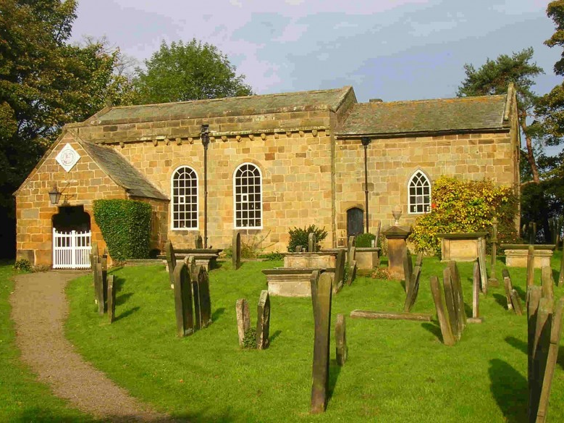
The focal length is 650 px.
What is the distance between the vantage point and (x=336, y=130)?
27382mm

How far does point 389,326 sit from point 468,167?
1435 centimetres

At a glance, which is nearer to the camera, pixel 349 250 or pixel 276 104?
pixel 349 250

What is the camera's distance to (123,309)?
1695 centimetres

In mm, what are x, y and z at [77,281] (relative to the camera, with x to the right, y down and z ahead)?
(-6762, 2305, 21511)

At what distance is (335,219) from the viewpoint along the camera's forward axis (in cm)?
2718

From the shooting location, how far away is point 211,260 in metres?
21.6

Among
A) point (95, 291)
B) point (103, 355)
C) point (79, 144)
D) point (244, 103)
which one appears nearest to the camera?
point (103, 355)

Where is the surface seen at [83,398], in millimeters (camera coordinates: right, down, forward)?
(-2964, 2796, 9738)

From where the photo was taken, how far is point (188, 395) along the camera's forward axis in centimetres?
964

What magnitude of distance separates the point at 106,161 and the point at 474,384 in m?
20.8

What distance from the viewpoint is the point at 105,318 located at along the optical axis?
16.1m

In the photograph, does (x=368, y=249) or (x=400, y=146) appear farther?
(x=400, y=146)

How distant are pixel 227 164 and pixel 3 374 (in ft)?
59.2

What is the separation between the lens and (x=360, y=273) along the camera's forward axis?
1968 cm

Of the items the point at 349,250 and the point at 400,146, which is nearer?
the point at 349,250

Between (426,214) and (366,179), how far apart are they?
2857mm

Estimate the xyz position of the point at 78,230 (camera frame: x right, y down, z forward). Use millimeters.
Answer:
(-8609, 811, 27581)

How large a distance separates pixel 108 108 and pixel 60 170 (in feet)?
28.7

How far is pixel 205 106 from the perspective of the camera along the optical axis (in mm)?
31890

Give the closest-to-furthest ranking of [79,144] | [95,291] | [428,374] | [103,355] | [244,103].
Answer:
[428,374]
[103,355]
[95,291]
[79,144]
[244,103]

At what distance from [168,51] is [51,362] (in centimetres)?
5064

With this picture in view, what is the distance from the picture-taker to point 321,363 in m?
8.77
